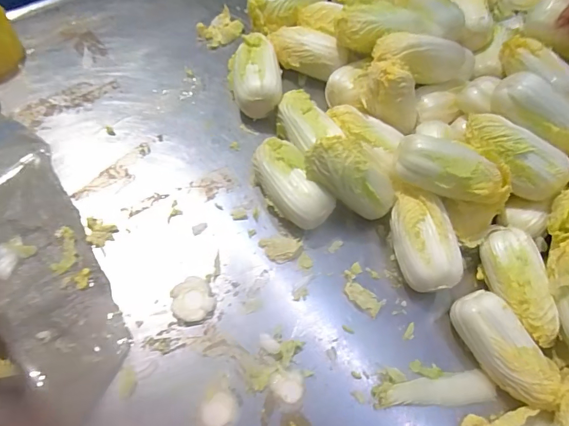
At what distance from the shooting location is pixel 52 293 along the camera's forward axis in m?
0.48

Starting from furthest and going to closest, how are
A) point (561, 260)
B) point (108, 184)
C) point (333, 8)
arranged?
point (333, 8) → point (108, 184) → point (561, 260)

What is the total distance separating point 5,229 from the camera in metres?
0.51

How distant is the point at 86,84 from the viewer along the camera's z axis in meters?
0.63

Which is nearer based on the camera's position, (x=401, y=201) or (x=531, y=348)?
(x=531, y=348)

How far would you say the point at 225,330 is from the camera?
0.50 m

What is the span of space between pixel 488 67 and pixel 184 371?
658mm

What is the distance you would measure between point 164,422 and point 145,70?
1.710 ft

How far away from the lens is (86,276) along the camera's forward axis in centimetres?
49.8

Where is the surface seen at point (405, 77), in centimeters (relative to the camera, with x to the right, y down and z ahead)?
(15.9, -17.9, 53.8)

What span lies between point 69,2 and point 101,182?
1.178 ft

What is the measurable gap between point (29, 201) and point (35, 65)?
0.25 meters

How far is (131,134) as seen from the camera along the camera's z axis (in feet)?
1.98

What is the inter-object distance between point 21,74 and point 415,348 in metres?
0.70

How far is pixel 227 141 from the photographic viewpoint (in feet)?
2.03

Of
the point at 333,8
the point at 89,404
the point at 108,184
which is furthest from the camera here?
the point at 333,8

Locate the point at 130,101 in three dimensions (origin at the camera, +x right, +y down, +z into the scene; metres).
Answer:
(-0.239, -0.173, 0.634)

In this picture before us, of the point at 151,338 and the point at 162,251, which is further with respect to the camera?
the point at 162,251

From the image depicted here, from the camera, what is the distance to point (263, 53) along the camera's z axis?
0.61m

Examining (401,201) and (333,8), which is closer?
(401,201)

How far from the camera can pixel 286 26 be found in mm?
676

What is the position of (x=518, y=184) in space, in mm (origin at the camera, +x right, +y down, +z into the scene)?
(299, -37, 523)

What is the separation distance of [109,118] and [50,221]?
0.596 ft
